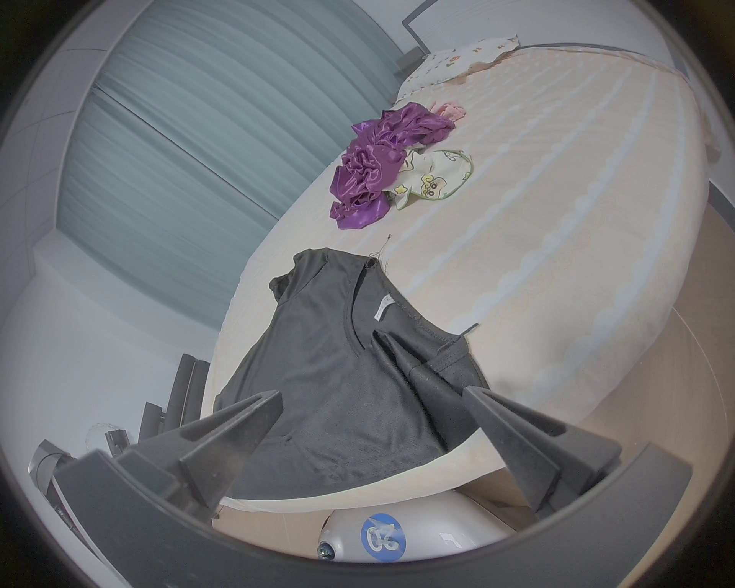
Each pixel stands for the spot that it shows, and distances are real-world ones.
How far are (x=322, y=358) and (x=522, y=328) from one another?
0.22m

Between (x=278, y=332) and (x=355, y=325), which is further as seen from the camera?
(x=278, y=332)

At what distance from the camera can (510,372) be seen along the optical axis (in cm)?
11.6

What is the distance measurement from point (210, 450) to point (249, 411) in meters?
0.02

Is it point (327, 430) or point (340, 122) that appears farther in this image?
point (340, 122)

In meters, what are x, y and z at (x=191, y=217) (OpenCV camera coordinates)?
(-1.521, -0.664, 1.301)

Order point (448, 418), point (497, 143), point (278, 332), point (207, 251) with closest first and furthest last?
point (448, 418)
point (497, 143)
point (278, 332)
point (207, 251)

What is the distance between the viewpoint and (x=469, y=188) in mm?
230

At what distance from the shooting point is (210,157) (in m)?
1.07

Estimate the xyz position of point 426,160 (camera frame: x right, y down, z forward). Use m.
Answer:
(0.092, -0.208, 0.265)

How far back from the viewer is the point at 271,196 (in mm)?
1429

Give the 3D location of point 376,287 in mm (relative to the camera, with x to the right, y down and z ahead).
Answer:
(11, -8, 251)

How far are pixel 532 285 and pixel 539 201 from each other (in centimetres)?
10.2

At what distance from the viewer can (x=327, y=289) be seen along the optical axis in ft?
1.04

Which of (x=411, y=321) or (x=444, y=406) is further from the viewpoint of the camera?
(x=411, y=321)

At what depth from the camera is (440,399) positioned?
12.9 cm

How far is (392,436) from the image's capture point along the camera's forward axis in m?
0.14

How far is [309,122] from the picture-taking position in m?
1.15

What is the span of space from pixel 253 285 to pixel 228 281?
1400mm

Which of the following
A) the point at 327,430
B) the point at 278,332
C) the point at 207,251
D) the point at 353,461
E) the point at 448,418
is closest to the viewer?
the point at 448,418

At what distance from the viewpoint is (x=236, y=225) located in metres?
1.48

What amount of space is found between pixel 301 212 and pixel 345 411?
87.5 centimetres

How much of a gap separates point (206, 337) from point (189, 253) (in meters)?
1.05
